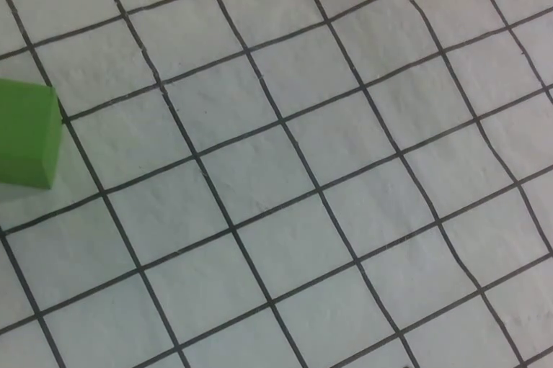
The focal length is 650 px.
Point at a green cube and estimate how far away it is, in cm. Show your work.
Location: (9, 134)
Endpoints: (1, 181), (17, 81)
Size in pixels = √((17 - 1)² + (181 - 81)²) = 101 px
True size ≈ 4.4 cm
Distance from the camera = focal length × true size / size in pixels = 650 × 4.4 / 101 = 28.3 cm
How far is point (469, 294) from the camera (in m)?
0.326
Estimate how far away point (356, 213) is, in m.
0.327
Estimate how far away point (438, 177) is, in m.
0.340
